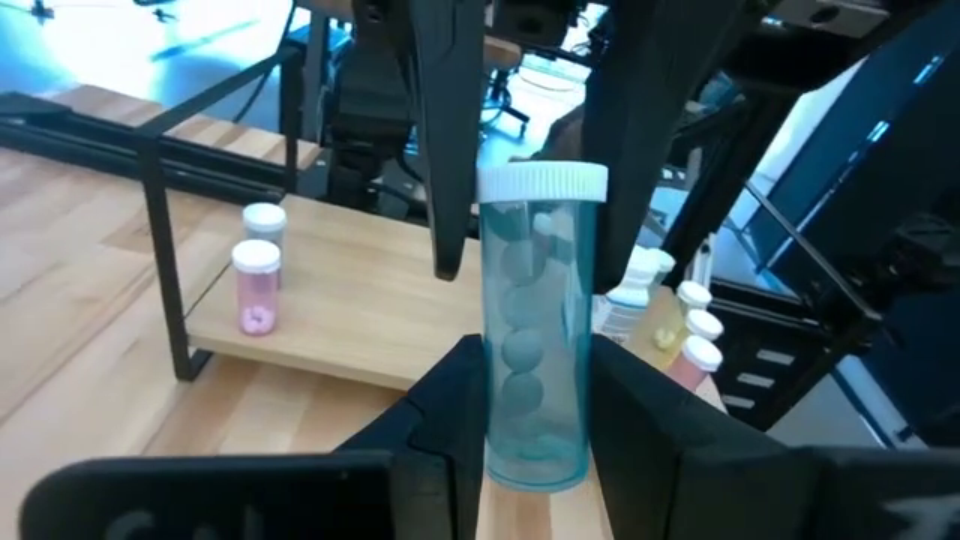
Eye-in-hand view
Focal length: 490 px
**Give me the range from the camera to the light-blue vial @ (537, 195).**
8.6 cm.

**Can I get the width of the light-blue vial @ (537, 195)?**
2.0 cm.

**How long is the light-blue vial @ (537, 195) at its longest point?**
6.1 cm.

